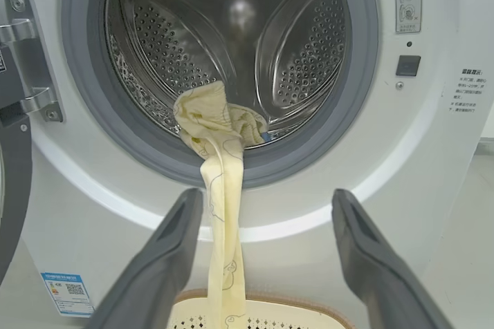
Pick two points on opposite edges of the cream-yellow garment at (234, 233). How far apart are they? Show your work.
Actual size ≈ 36.0 cm
Edges: (215, 82), (246, 326)
Apparent size = √((246 - 215)² + (326 - 82)²) = 246 px
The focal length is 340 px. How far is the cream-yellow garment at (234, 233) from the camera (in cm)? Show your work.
Distance from the camera = focal length · actual size / apparent size = 340 · 36.0 / 246 = 49.8 cm
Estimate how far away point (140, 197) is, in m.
0.448
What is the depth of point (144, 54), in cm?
45.0
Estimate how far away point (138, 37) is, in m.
0.438
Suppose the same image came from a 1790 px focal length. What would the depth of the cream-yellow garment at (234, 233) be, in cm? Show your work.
Distance from the camera = focal length · actual size / apparent size = 1790 · 36.0 / 246 = 262.0 cm
